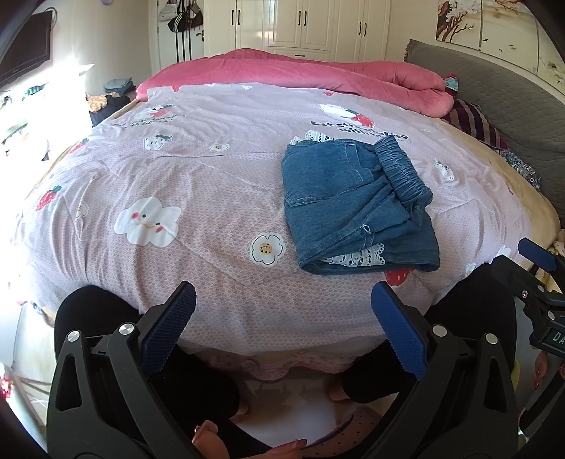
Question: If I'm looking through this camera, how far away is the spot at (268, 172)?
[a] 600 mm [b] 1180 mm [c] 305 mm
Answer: c

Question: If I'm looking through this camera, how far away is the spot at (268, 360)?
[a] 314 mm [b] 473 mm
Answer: a

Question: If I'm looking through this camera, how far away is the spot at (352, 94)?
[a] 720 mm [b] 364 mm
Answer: a

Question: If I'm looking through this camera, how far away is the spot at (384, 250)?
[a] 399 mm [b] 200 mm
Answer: b

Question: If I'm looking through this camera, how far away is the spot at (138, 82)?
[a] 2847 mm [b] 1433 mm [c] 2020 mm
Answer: c

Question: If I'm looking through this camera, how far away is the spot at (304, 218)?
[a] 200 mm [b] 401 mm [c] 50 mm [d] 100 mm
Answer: a

